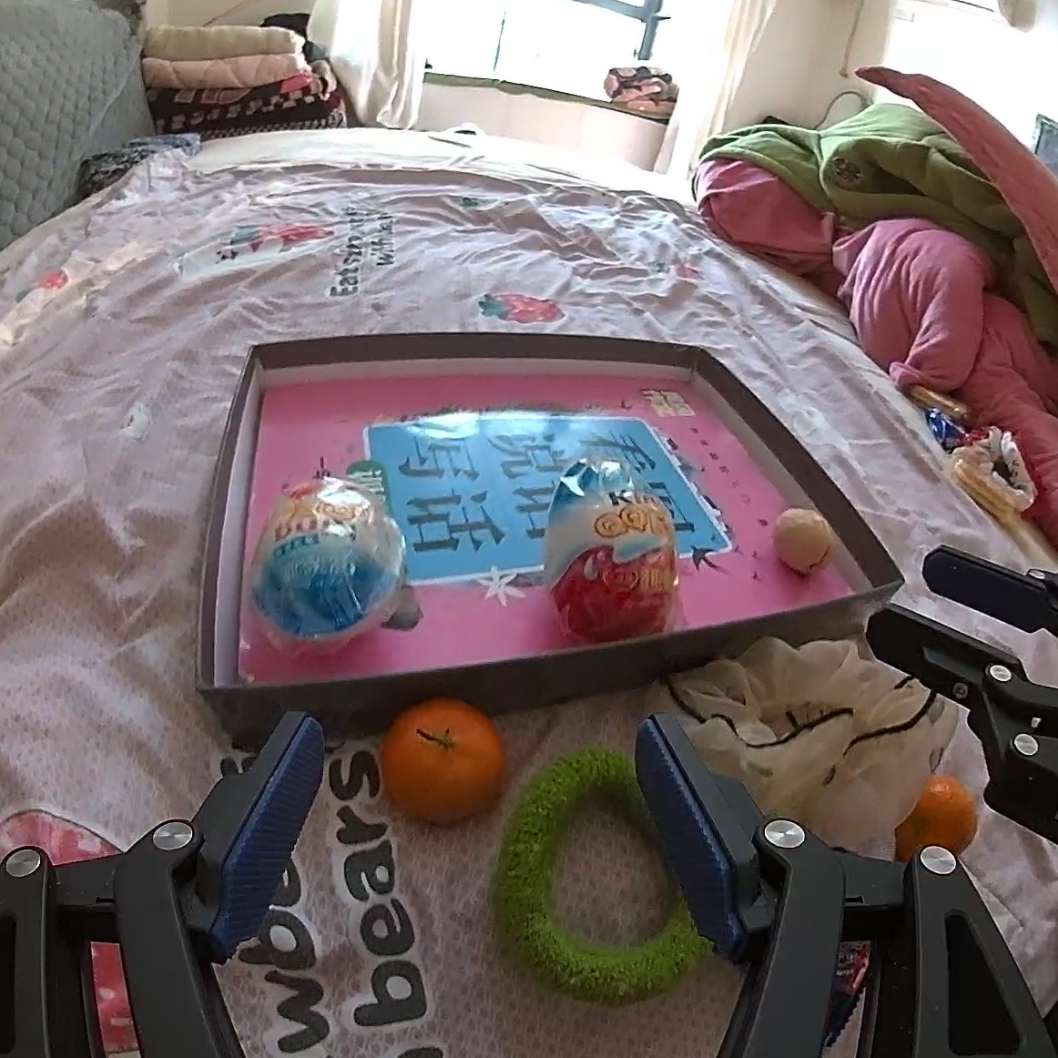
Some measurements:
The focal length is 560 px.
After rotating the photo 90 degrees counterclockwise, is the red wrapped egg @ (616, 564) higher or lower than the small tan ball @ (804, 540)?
lower
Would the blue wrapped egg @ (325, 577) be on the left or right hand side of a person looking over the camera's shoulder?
left
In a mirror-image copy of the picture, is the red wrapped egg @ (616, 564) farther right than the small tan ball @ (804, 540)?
yes
